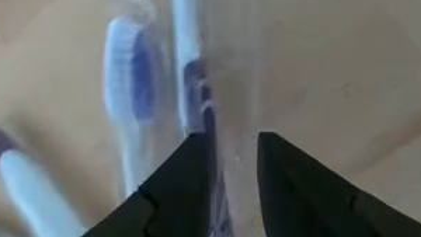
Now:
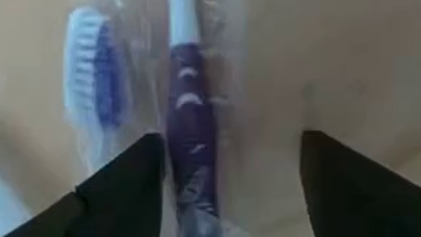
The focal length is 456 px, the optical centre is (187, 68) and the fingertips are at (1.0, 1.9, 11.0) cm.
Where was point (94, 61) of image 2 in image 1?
[131, 63]
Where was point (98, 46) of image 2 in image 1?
[135, 50]
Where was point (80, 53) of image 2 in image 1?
[119, 56]
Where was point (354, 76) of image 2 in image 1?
[341, 82]
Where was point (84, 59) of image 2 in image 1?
[123, 61]
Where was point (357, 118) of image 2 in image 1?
[344, 117]
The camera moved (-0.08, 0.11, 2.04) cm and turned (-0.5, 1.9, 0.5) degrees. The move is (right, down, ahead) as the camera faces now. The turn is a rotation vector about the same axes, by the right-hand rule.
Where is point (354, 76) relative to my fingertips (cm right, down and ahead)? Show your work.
Match in image 1: (341, 82)
Lens distortion: small
Without the rotation = (341, 82) rotated by (0.5, -1.9, -0.5) degrees = (324, 77)
Disparity in x = 324 − 354 = -30 px
Pixels from centre = 324 − 187 = 137 px
Depth = (focal length × move right − pixels from centre × move ahead) / disparity = (456 × (-0.08) − 137 × 2.04) / (-30) = (-36.48 − 279.48) / (-30) = -315.96 / (-30) = 10.5 cm
Right of the camera = (x − centre x) × depth / focal length = (354 − 187) × 10.5 / 456 = 3.8 cm
Down from the camera = (y − centre y) × depth / focal length = (76 − 68) × 10.5 / 456 = 0.2 cm
Offset = (right, down, depth) − fingertips = (3.8, 0.2, 10.5) − (1.0, 1.9, 11.0) = (2.8, -1.7, -0.5) cm
Would closing now pinch that exact spot? maybe
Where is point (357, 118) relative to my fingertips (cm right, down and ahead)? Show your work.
Match in image 1: (344, 117)
Lens distortion: small
Without the rotation = (344, 117) rotated by (0.5, -1.9, -0.5) degrees = (328, 111)
Disparity in x = 328 − 357 = -29 px
Pixels from centre = 328 − 187 = 141 px
Depth = (focal length × move right − pixels from centre × move ahead) / disparity = (456 × (-0.08) − 141 × 2.04) / (-29) = (-36.48 − 287.64) / (-29) = -324.12 / (-29) = 11.2 cm
Right of the camera = (x − centre x) × depth / focal length = (357 − 187) × 11.2 / 456 = 4.2 cm
Down from the camera = (y − centre y) × depth / focal length = (118 − 68) × 11.2 / 456 = 1.2 cm
Offset = (right, down, depth) − fingertips = (4.2, 1.2, 11.2) − (1.0, 1.9, 11.0) = (3.2, -0.7, 0.2) cm
Would closing now pinch that exact spot? maybe
